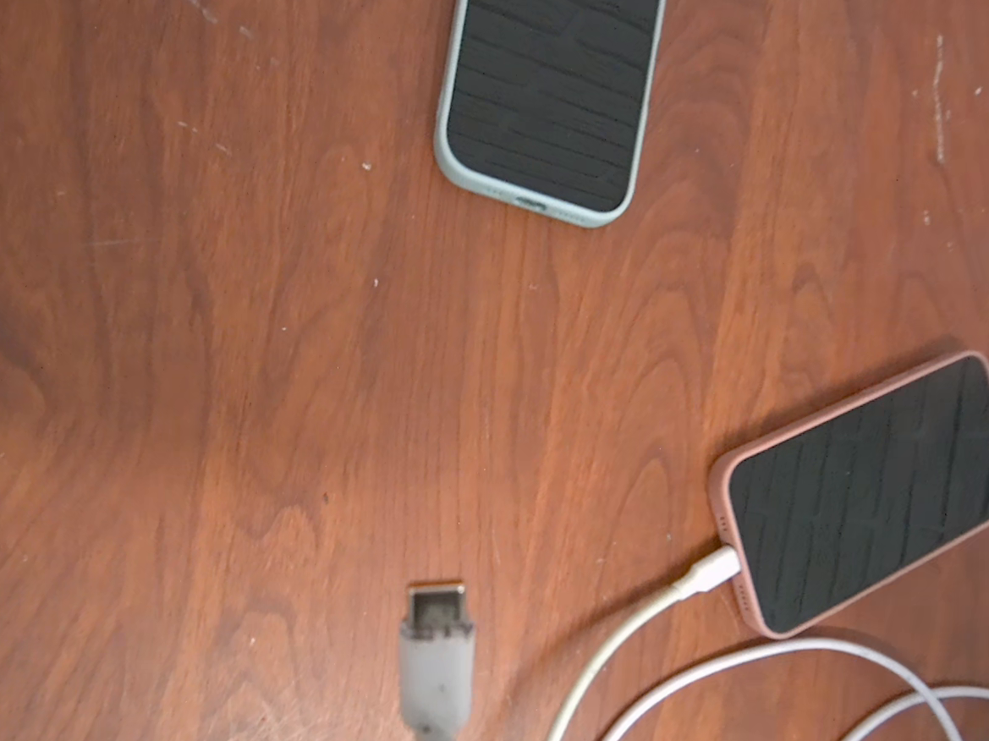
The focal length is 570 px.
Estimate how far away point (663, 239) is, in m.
0.220
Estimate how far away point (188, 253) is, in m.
0.176
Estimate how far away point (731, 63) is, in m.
0.225
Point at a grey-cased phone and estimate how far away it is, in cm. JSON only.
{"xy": [552, 71], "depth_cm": 19.7}
